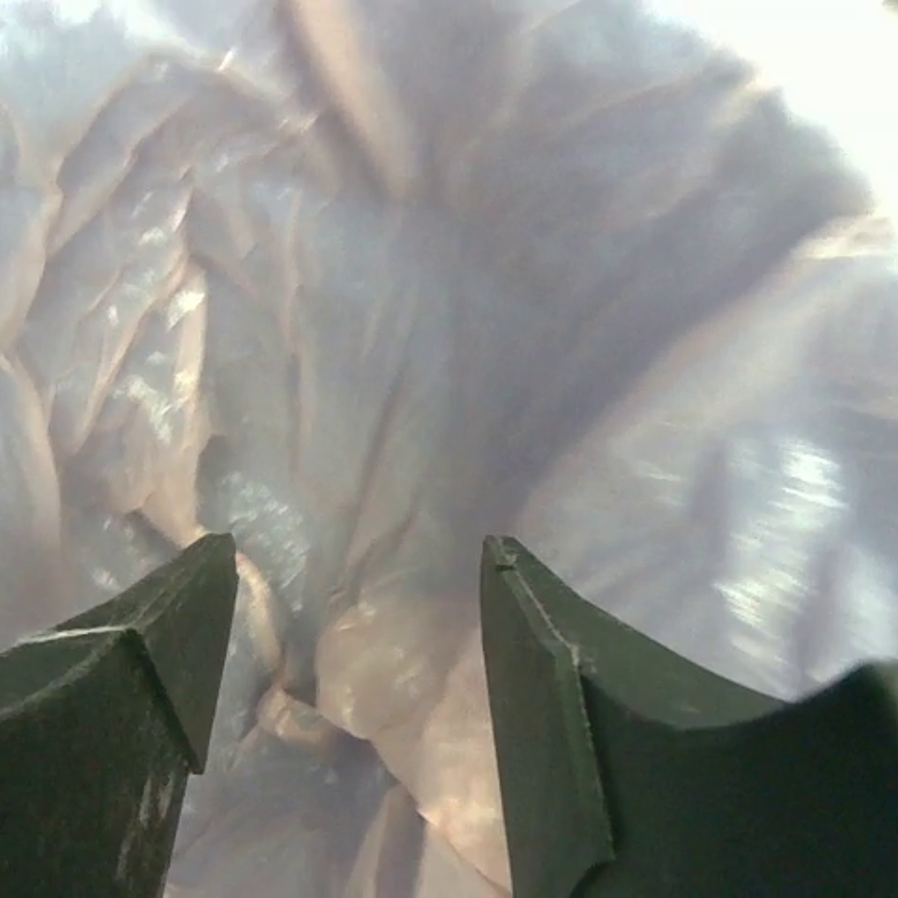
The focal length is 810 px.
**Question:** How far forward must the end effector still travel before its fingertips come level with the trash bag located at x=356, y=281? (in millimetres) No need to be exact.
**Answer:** 100 millimeters

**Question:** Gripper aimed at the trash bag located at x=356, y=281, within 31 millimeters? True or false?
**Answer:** true

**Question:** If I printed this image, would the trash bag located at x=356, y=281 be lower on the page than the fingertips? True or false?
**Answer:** false

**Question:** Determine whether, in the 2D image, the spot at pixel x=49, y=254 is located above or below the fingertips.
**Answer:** above

